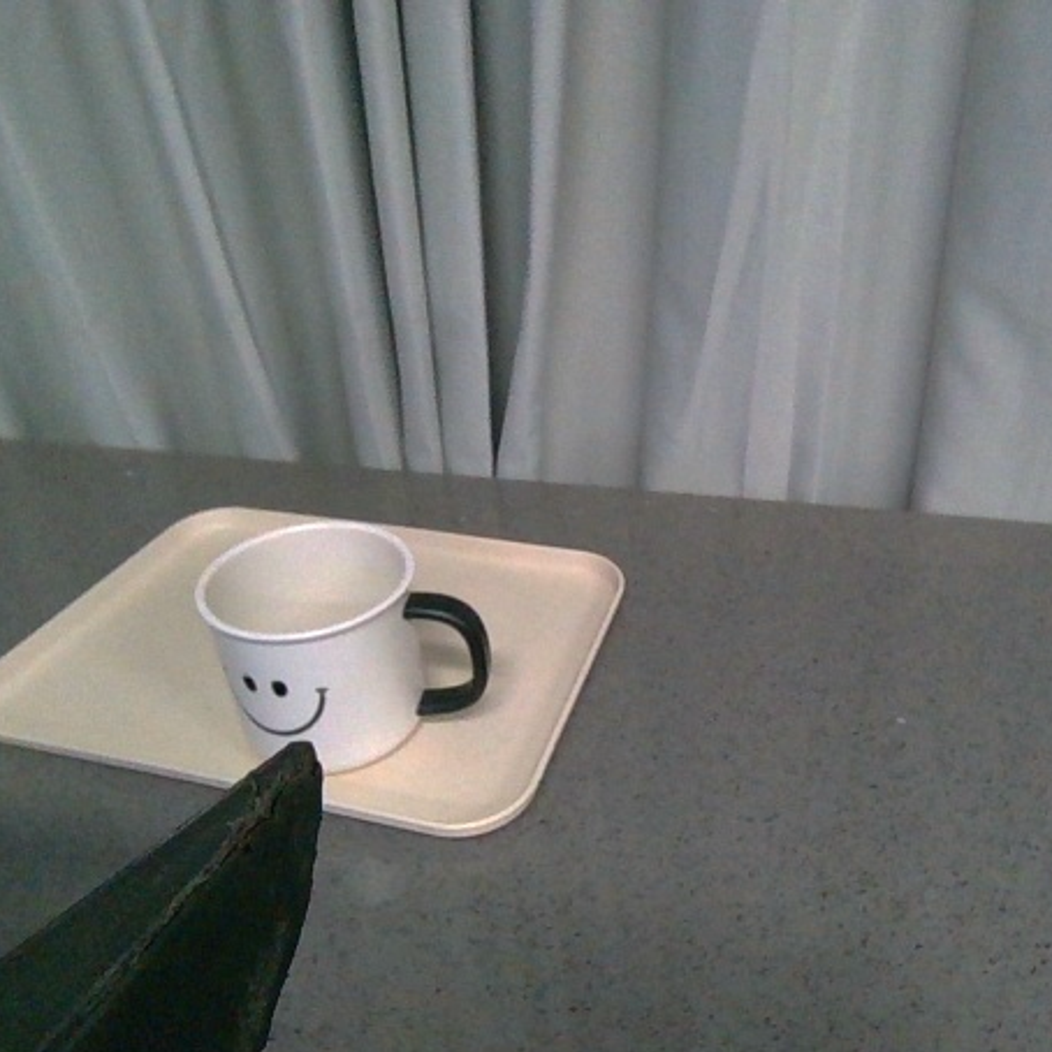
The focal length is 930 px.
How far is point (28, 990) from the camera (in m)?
0.064
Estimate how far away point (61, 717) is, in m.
0.469
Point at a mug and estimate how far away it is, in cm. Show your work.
Pixel: (311, 608)
Endpoints: (306, 525), (392, 750)
Span in the image = sqrt((392 - 306)^2 + (750 - 525)^2) = 241 px
Actual span ≈ 11.9 cm
Depth = focal length * actual span / span in the image = 930 * 11.9 / 241 = 45.9 cm
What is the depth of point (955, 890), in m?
0.377
